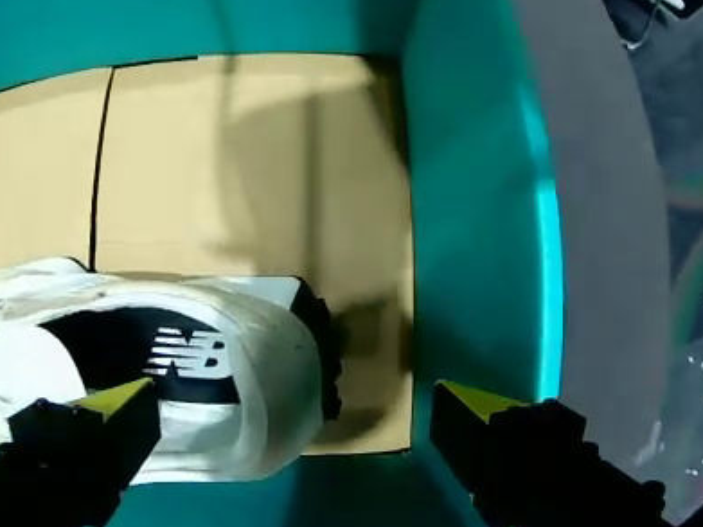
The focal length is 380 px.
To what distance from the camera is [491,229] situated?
0.454 feet

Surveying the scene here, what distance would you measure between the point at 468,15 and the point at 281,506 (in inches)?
9.69

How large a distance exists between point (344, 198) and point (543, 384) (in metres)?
0.167

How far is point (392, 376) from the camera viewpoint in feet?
0.765

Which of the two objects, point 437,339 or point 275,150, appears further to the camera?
point 275,150

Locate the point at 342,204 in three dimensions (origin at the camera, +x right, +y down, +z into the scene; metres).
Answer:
(-0.005, -0.037, 0.236)

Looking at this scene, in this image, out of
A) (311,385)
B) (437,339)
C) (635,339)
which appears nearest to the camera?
(311,385)

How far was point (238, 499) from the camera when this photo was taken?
6.41 inches

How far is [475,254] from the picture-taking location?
15.4 cm

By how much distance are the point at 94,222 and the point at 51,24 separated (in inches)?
5.74

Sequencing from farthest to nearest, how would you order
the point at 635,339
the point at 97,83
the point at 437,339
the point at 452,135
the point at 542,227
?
the point at 635,339 > the point at 97,83 > the point at 437,339 > the point at 452,135 > the point at 542,227

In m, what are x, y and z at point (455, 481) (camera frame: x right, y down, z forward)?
(0.053, 0.105, 0.158)

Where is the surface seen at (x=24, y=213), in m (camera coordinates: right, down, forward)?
(-0.242, -0.036, 0.204)

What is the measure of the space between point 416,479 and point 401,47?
276 mm

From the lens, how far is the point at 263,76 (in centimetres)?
23.4

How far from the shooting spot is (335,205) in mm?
235

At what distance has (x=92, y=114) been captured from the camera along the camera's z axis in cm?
21.5

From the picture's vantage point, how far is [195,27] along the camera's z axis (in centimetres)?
19.7

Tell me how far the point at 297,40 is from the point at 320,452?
0.891ft

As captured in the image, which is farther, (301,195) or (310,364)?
(301,195)

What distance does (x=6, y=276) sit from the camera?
156 millimetres

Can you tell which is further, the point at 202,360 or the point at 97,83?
the point at 97,83

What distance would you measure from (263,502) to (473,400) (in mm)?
134
